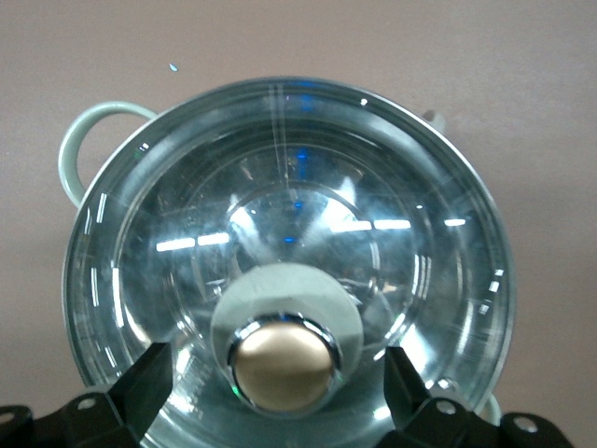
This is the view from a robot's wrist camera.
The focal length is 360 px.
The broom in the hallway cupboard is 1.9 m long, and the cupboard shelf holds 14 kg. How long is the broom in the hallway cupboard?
The broom is 1.9 m long.
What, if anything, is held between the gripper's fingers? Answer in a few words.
Nothing
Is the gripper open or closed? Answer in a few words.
It is open.
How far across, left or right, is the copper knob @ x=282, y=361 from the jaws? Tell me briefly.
Probably 0.3 cm right.
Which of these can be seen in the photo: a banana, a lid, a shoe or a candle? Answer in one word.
Lid
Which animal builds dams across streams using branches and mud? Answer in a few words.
The beaver
